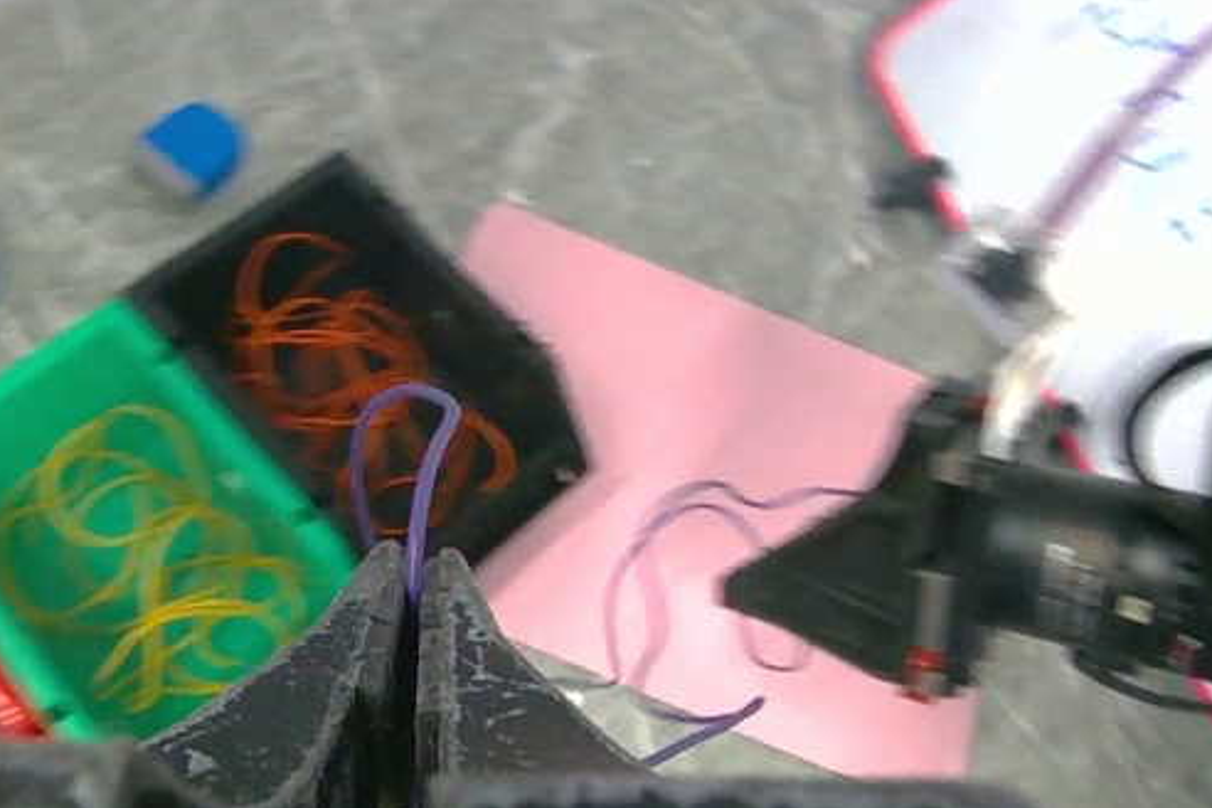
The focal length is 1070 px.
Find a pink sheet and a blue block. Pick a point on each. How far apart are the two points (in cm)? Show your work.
Pink sheet: at (718, 392), depth: about 54.7 cm
Blue block: at (195, 134), depth: about 54.1 cm
Difference in the image plane: about 29.8 cm
Depth difference = 54.7 - 54.1 = 0.6 cm
Distance = sqrt(difference in the image plane^2 + depth difference^2) = sqrt(29.8^2 + 0.6^2) = 29.8 cm
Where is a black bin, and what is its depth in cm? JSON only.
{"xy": [311, 306], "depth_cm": 50.4}
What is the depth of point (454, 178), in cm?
57.7
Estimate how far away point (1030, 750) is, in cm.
49.7
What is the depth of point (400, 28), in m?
0.611
